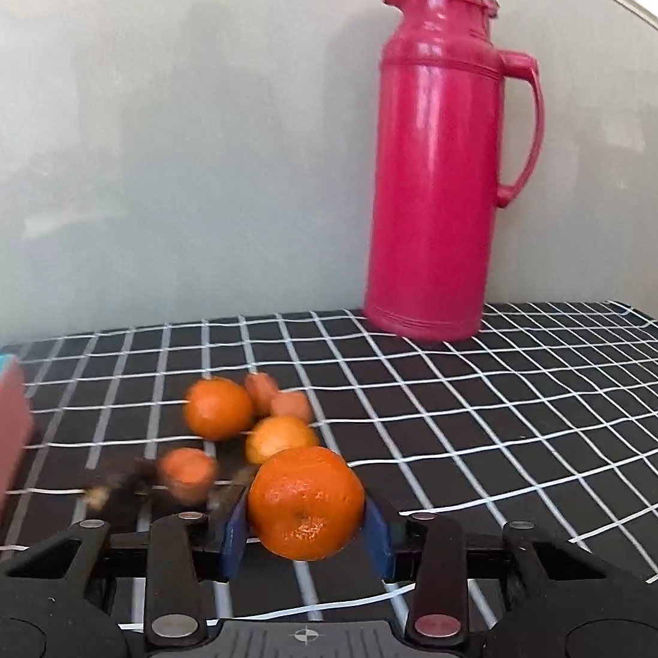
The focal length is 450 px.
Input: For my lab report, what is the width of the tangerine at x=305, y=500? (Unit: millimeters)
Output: 34 millimeters
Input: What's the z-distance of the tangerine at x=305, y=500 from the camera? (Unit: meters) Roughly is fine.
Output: 0.12 meters
